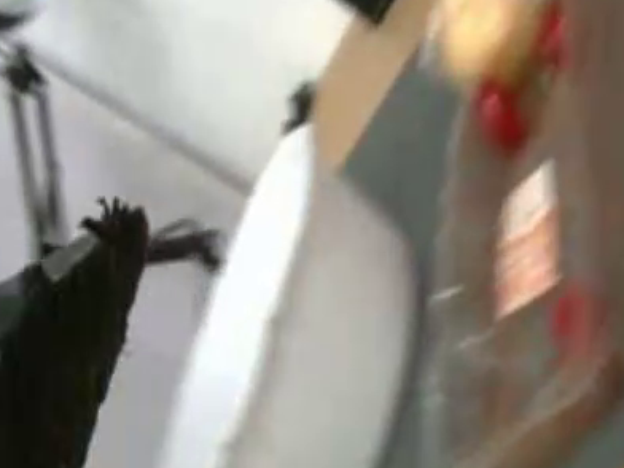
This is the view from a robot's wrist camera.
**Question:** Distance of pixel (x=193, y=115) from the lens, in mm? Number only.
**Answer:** 1177

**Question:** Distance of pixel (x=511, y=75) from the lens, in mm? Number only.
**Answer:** 442

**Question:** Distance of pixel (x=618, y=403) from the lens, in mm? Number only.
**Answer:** 284

